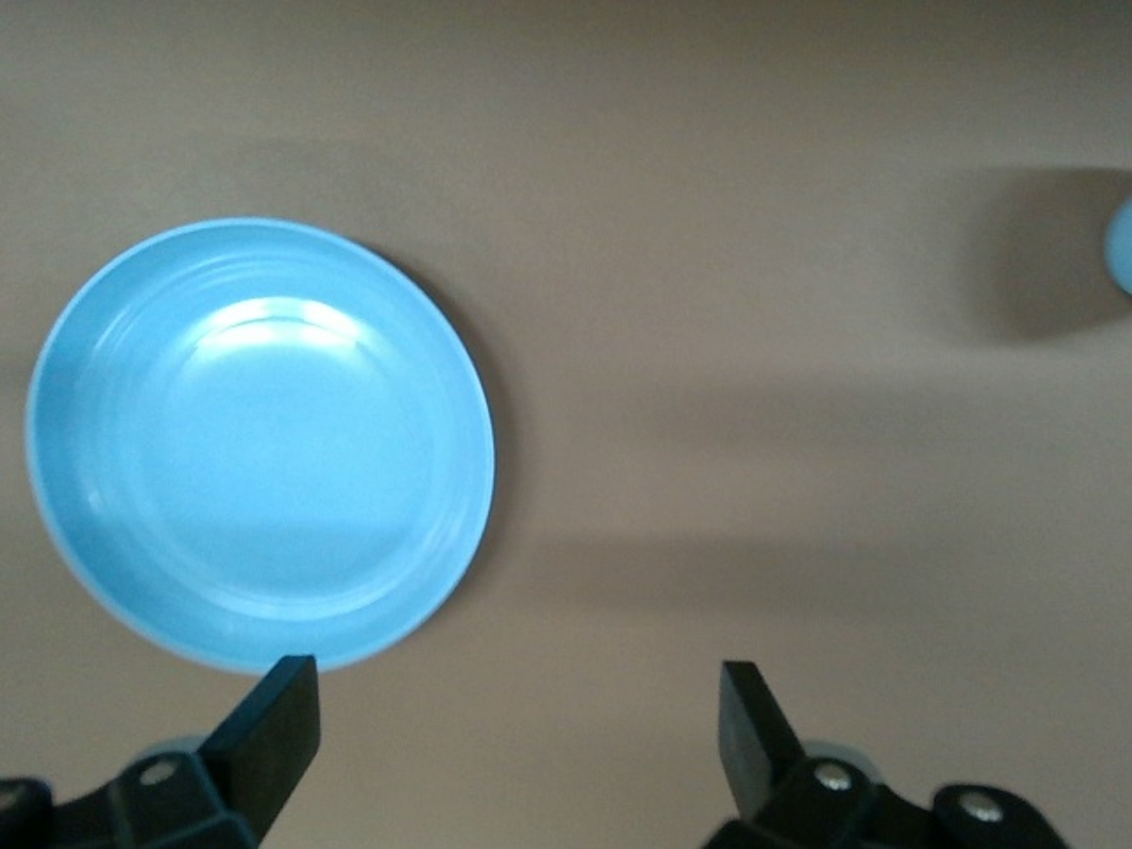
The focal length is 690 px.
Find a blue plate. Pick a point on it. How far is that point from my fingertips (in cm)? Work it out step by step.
Where the fingertips would meet: pixel (525, 676), depth ≈ 16.4 cm
Blue plate: pixel (259, 444), depth ≈ 31.2 cm
Ahead = object depth - fingertip depth = 31.2 - 16.4 = 14.8 cm
Right of the fingertips ≈ -13.2 cm
Down from the fingertips ≈ -5.2 cm
Distance = √(ahead² + right² + down²) = √(14.8² + (-13.2)² + (-5.2)²) = 20.5 cm
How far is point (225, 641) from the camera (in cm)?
31.5
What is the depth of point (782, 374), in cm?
31.6
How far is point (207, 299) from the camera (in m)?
0.296
